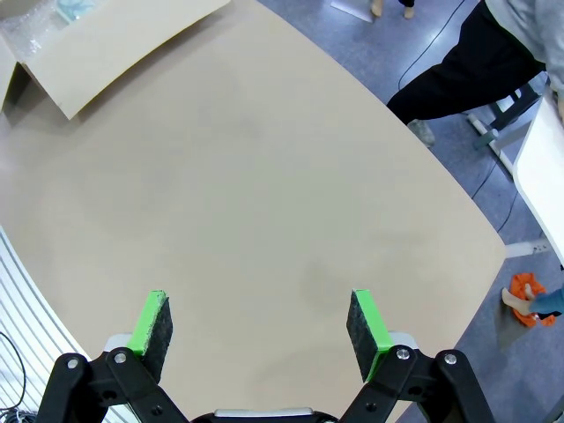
1. From the camera, how far is pixel <374, 336>?
0.104 m
2. From the camera, how far is pixel <257, 283>?
0.410 m
3. From the camera, how far is pixel <420, 12>?
1.858 m
